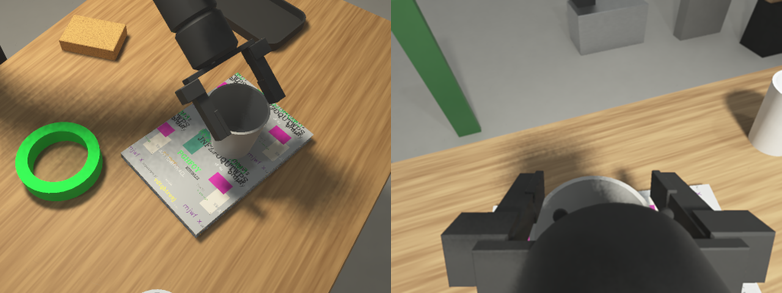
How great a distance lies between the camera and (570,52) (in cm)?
227.5

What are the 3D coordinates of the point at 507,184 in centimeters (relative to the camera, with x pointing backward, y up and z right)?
(-28.0, -4.3, -8.9)

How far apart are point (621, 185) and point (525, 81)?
78.28 inches

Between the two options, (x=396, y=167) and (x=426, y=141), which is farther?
(x=426, y=141)

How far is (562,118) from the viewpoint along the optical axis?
170.0 centimetres

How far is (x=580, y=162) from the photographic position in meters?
0.296

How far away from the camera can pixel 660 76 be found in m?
1.960

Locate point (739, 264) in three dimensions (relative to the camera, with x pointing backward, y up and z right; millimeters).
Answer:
(-85, -41, 52)

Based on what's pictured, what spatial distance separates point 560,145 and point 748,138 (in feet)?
0.771

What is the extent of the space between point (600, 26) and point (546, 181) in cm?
209.8

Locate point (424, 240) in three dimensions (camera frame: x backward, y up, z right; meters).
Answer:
(-0.242, -0.092, -0.158)

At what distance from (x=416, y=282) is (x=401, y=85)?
2.378 meters

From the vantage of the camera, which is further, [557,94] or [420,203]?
[557,94]

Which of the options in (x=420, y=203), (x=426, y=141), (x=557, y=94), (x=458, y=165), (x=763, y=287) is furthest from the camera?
(x=557, y=94)

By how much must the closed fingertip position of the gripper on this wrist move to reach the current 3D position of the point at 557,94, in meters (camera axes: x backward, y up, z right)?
(-1.716, 0.419, -0.227)

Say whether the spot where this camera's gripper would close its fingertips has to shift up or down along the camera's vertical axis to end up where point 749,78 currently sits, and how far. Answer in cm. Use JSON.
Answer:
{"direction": "up", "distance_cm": 13.1}

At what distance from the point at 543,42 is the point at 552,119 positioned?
111.7 cm

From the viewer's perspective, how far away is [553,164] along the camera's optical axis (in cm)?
29.6

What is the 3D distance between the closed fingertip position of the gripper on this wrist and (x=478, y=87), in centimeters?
208.0

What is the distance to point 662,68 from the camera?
2042 mm

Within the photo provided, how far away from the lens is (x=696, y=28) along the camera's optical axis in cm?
228.0

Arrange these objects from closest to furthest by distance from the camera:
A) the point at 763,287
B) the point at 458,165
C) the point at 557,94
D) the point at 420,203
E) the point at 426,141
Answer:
1. the point at 763,287
2. the point at 420,203
3. the point at 458,165
4. the point at 426,141
5. the point at 557,94

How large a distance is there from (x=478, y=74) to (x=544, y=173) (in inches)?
83.13

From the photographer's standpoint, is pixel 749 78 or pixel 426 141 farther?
pixel 426 141

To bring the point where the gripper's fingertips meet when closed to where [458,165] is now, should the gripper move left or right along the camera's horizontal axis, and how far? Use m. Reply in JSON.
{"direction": "left", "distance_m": 0.163}

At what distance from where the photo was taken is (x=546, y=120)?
169.1 cm

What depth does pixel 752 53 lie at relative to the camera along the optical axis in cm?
211.9
